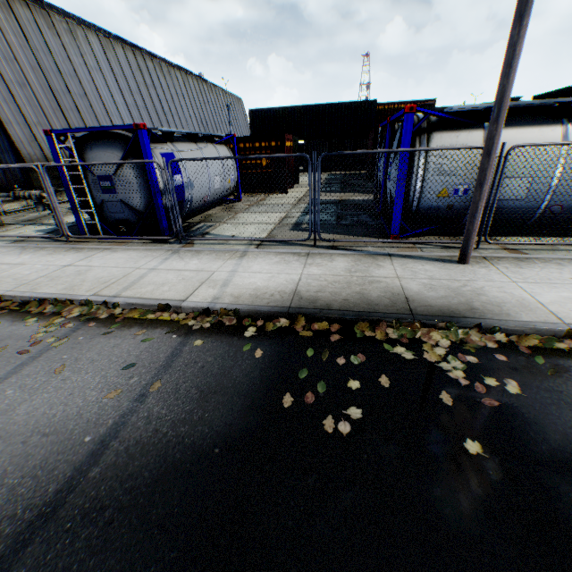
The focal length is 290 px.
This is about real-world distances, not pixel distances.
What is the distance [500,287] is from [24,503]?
258 inches

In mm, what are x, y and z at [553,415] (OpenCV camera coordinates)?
(2640, 1274, 2820)

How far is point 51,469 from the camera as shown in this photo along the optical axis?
8.32ft

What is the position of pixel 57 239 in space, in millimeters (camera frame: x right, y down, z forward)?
(-7211, -1453, 9031)

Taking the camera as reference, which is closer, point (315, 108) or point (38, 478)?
point (38, 478)

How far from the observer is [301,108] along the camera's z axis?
2734cm

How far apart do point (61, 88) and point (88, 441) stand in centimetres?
2613

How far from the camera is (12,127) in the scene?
1627 centimetres

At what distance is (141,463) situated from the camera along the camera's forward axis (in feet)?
8.38

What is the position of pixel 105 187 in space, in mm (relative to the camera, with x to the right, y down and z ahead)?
(-5137, -2803, 8117)

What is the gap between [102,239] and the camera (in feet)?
29.2

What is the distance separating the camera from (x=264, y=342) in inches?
161

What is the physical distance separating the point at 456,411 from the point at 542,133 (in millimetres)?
6876

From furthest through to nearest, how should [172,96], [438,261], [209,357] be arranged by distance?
[172,96], [438,261], [209,357]

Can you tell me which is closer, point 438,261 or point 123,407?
point 123,407

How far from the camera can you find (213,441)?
2.72 m

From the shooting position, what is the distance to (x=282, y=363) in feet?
12.0

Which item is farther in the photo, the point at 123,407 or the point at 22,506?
the point at 123,407

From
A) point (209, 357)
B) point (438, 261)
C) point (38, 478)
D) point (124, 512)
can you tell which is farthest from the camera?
point (438, 261)

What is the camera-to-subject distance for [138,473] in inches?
97.5

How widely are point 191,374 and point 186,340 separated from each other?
0.78 m

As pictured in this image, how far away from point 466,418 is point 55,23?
3151 cm

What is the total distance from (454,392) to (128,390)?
3703mm
